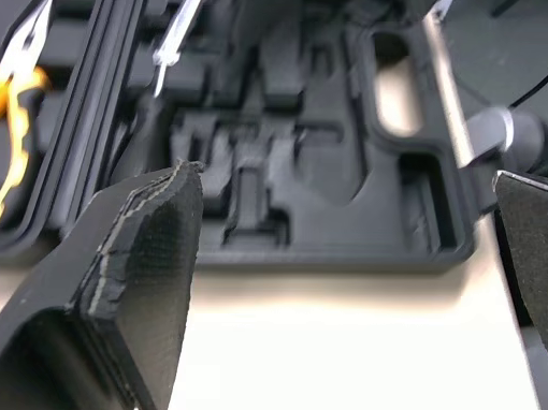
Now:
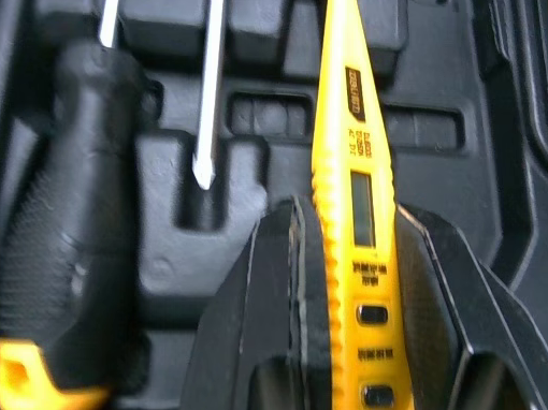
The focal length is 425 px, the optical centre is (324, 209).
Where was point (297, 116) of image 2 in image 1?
[248, 131]
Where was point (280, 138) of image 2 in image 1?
[243, 138]
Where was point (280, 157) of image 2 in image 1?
[241, 146]
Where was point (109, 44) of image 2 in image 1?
[158, 96]
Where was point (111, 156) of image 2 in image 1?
[157, 139]
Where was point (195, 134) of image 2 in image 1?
[196, 135]
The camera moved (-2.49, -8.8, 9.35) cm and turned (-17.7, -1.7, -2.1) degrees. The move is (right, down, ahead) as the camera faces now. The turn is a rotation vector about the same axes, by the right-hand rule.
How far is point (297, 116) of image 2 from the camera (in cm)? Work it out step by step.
In image 1: (248, 131)
Lens distortion: small
With the camera's turn undone = (248, 131) rotated by (17.7, 1.7, 2.1) degrees = (259, -20)
Parallax in y = -20 − 116 = -136 px
Pixels from centre = -20 − 209 = -229 px
Depth = (focal length × move down − pixels from centre × move ahead) ÷ parallax = (425 × (-8.8) − (-229) × 9.35) ÷ (-136) = (-3740 − (-2141.15)) ÷ (-136) = -1598.85 ÷ (-136) = 11.8 cm
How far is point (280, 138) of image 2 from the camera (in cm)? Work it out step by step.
In image 1: (243, 138)
Lens distortion: small
With the camera's turn undone = (243, 138) rotated by (17.7, 1.7, 2.1) degrees = (253, -12)
Parallax in y = -12 − 138 = -150 px
Pixels from centre = -12 − 209 = -221 px
Depth = (focal length × move down − pixels from centre × move ahead) ÷ parallax = (425 × (-8.8) − (-221) × 9.35) ÷ (-150) = (-3740 − (-2066.35)) ÷ (-150) = -1673.65 ÷ (-150) = 11.2 cm
